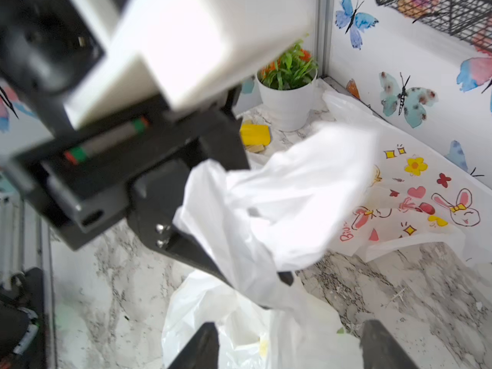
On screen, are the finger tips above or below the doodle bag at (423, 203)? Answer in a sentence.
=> The finger tips appear below the doodle bag at (423, 203) in the photo.
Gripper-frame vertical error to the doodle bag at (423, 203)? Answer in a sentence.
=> It's 10.7 cm down in the gripper's frame.
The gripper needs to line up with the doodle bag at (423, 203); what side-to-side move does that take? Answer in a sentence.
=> My estimate is 21.6 cm to the right.
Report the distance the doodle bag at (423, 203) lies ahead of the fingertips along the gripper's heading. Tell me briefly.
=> Approximately 29.1 cm.
